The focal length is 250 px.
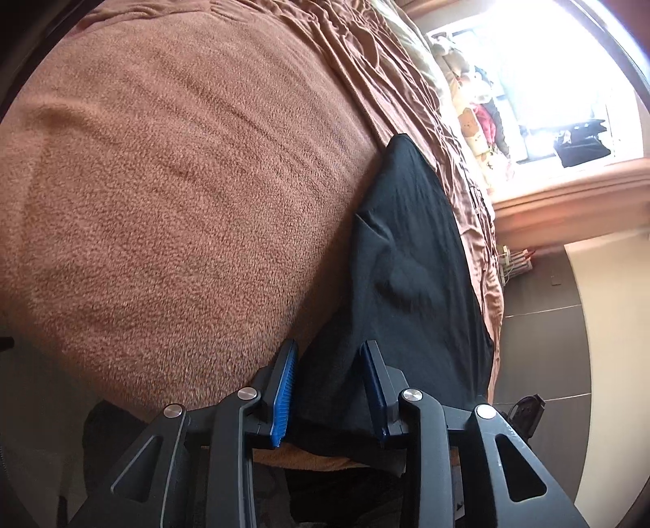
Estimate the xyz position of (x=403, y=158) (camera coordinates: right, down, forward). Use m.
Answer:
(0.078, -0.122, 0.219)

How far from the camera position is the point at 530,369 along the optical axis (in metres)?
1.220

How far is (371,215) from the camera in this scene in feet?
0.550

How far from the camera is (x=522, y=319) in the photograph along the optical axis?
57.86 inches

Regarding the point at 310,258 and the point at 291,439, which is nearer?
the point at 291,439

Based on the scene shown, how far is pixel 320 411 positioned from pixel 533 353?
1956 millimetres

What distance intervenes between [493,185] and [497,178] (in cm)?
6.7

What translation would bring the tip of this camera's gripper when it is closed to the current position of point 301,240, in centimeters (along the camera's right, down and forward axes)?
(-1.2, -5.6, 0.1)

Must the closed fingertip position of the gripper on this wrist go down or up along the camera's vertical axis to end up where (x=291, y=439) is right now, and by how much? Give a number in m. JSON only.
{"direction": "down", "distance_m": 0.039}

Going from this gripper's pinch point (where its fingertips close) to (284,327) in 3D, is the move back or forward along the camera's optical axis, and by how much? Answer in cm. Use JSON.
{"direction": "back", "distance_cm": 2.0}

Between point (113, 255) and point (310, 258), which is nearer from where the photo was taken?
point (113, 255)

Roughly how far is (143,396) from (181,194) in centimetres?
7.7

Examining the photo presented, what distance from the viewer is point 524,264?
1561mm

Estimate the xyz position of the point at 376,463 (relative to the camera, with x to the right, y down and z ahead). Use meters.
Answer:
(0.031, 0.108, 0.117)

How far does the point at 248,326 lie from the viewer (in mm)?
97

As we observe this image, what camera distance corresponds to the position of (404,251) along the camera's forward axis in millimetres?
194

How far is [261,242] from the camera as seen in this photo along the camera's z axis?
111 millimetres

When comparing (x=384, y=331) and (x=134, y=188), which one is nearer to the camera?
(x=134, y=188)

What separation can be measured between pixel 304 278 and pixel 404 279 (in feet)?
0.303

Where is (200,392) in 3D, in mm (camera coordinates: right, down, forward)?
(-45, 40, 76)

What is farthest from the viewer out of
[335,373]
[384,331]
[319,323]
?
[384,331]

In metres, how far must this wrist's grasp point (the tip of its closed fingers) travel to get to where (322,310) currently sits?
0.019

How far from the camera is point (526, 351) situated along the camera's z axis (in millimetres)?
1318

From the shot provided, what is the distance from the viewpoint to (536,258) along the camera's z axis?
1.567 m

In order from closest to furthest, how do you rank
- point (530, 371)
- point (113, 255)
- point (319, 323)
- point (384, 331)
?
point (113, 255), point (319, 323), point (384, 331), point (530, 371)

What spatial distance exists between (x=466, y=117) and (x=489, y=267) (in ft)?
3.822

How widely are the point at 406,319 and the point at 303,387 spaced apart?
0.108 meters
